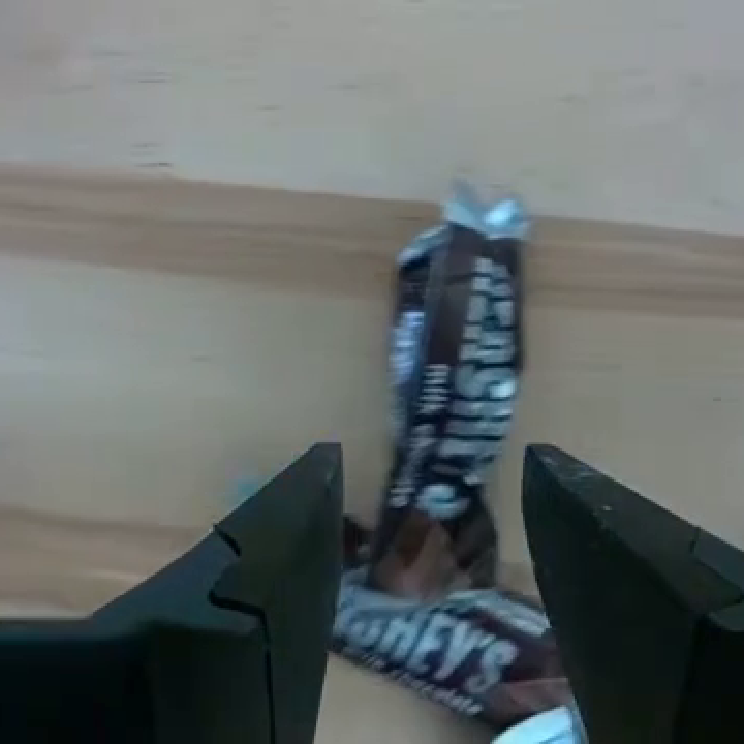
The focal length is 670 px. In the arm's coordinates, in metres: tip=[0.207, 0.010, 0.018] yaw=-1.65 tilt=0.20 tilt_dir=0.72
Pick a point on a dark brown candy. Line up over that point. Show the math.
Dark brown candy: pixel (443, 422)
Going straight down, the gripper lands at: (454, 453)
Gap right in the image ≈ -0.001 m
Gap up in the image ≈ 0.006 m
Image right, in the arm's axes = (cos(yaw), sin(yaw)) = (cos(-1.65), sin(-1.65)) = (-0.079, -0.997)
Image up, in the arm's axes = (-sin(yaw), cos(yaw)) = (0.997, -0.079)
Move = gap right * image right + gap up * image up = -0.001 * (-0.079, -0.997) + 0.006 * (0.997, -0.079) = (0.006, 0.001) m
Target = tip + move = (0.207, 0.010) + (0.006, 0.001) = (0.213, 0.011) m
Distance to move = sqrt(0.006^2 + 0.001^2) = 0.006 m
Lined up already (within 0.02 m)? 0.006 < 0.02, so yes
